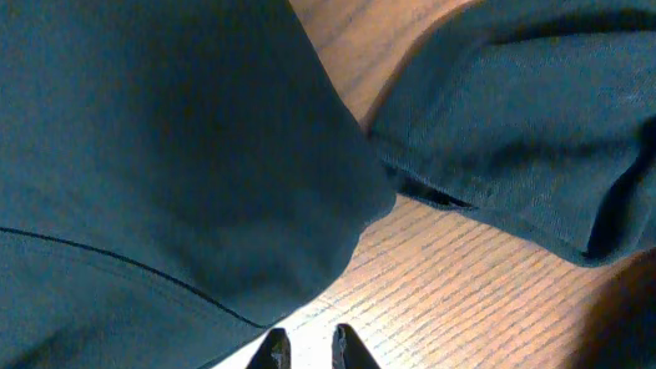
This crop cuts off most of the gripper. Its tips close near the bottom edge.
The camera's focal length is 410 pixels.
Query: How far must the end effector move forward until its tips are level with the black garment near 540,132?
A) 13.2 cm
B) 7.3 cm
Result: B
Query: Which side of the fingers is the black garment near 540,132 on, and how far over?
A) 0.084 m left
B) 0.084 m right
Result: B
